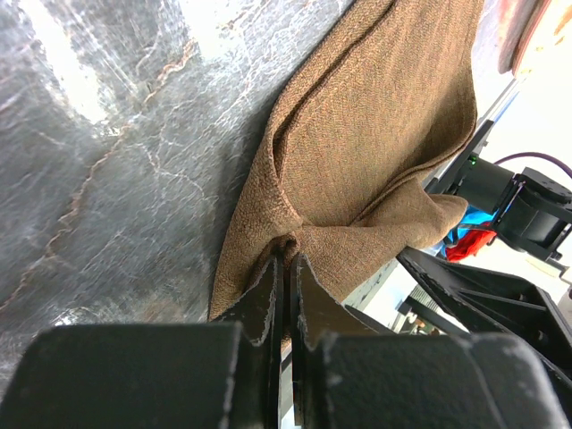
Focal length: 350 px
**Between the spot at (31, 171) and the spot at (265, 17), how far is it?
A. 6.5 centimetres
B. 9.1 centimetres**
A

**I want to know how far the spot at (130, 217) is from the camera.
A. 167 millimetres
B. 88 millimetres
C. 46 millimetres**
B

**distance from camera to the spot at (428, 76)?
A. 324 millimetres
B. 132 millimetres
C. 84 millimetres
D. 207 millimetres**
D

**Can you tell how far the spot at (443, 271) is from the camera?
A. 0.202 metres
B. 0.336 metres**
A

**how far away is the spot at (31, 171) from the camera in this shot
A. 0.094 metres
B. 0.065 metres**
B

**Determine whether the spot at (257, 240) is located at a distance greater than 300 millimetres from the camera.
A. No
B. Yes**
A

